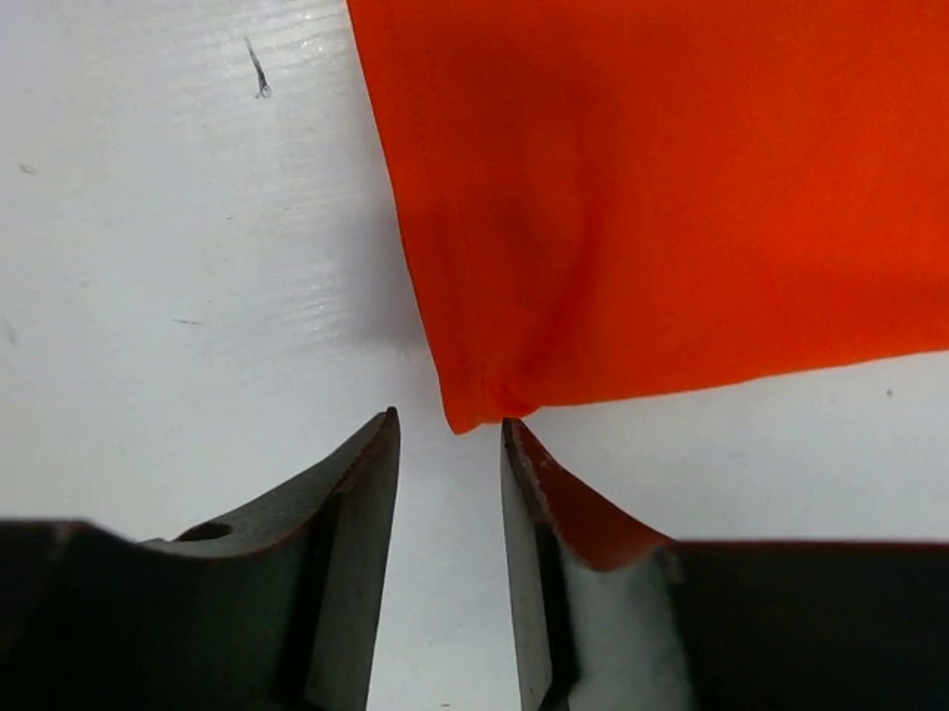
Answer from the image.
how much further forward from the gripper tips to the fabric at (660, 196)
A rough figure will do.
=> ~3 in
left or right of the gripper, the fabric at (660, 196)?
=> right
